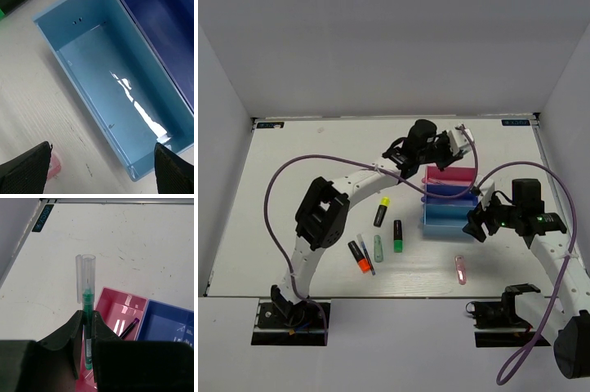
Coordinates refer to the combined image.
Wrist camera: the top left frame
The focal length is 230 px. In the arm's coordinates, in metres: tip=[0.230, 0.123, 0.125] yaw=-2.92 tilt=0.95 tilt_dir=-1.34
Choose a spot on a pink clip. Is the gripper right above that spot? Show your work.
Pink clip: pixel (54, 164)
Going straight down, the gripper lands at: (106, 142)
Offset right in the image ≈ -0.059 m
Offset up in the image ≈ -0.024 m
Image right, in the arm's axes = (cos(yaw), sin(yaw)) = (cos(-2.92), sin(-2.92)) = (-0.976, -0.220)
Image up, in the arm's axes = (-sin(yaw), cos(yaw)) = (0.220, -0.976)
Move = offset right × image right + offset up × image up = -0.059 × (-0.976, -0.220) + (-0.024) × (0.220, -0.976) = (0.052, 0.036) m
Goal = tip + move = (0.230, 0.123) + (0.052, 0.036) = (0.282, 0.159) m
Length of the move = √(0.052² + 0.036²) = 0.063 m
Lined up (within 0.02 m)? 0.063 ≥ 0.02, so no
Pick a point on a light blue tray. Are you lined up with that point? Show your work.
Light blue tray: pixel (78, 45)
Going straight down, the gripper lands at: (106, 142)
Offset right in the image ≈ -0.035 m
Offset up in the image ≈ 0.113 m
Image right, in the arm's axes = (cos(yaw), sin(yaw)) = (cos(-2.92), sin(-2.92)) = (-0.976, -0.220)
Image up, in the arm's axes = (-sin(yaw), cos(yaw)) = (0.220, -0.976)
Move = offset right × image right + offset up × image up = -0.035 × (-0.976, -0.220) + 0.113 × (0.220, -0.976) = (0.059, -0.103) m
Goal = tip + move = (0.230, 0.123) + (0.059, -0.103) = (0.289, 0.020) m
Length of the move = √(0.059² + (-0.103)²) = 0.119 m
Lined up (within 0.02 m)? 0.119 ≥ 0.02, so no
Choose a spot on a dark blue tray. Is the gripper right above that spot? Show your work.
Dark blue tray: pixel (187, 54)
Going straight down, the gripper lands at: (106, 142)
Offset right in the image ≈ 0.092 m
Offset up in the image ≈ 0.102 m
Image right, in the arm's axes = (cos(yaw), sin(yaw)) = (cos(-2.92), sin(-2.92)) = (-0.976, -0.220)
Image up, in the arm's axes = (-sin(yaw), cos(yaw)) = (0.220, -0.976)
Move = offset right × image right + offset up × image up = 0.092 × (-0.976, -0.220) + 0.102 × (0.220, -0.976) = (-0.067, -0.120) m
Goal = tip + move = (0.230, 0.123) + (-0.067, -0.120) = (0.163, 0.003) m
Length of the move = √((-0.067)² + (-0.120)²) = 0.137 m
Lined up (within 0.02 m)? 0.137 ≥ 0.02, so no
